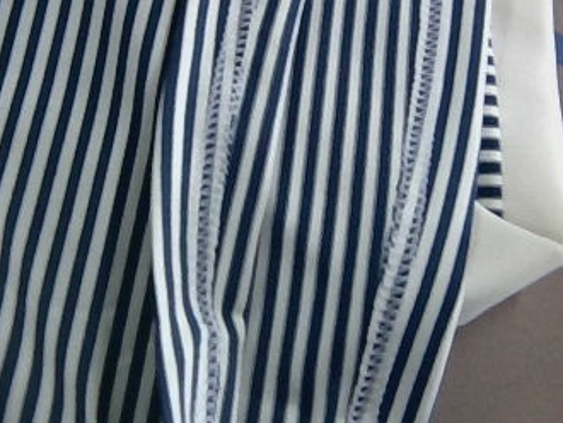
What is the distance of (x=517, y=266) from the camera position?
0.202 m

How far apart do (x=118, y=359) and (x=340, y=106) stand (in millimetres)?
85

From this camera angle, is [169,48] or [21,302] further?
[169,48]

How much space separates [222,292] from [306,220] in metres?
0.027

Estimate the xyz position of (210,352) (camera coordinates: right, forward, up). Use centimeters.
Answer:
(-1.7, 18.9, -3.3)

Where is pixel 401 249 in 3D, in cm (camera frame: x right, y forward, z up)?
(2.9, 19.5, -0.9)

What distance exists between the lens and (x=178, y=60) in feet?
0.647

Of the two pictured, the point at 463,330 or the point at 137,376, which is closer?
the point at 137,376

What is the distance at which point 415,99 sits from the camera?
21.3cm

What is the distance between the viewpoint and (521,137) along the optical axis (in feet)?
0.727

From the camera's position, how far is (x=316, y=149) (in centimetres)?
20.3

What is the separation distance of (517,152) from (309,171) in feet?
0.199

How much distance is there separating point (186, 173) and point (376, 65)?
6.0 cm

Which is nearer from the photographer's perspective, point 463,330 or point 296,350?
point 296,350

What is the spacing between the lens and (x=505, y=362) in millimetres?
215

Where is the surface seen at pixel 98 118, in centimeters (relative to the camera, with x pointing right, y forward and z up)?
(-4.6, 19.6, 2.3)

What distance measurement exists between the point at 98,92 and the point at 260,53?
4.3 centimetres

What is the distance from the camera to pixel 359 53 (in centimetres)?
21.2

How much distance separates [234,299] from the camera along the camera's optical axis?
0.634 ft

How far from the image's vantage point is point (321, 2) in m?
0.214

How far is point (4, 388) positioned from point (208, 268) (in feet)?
0.175
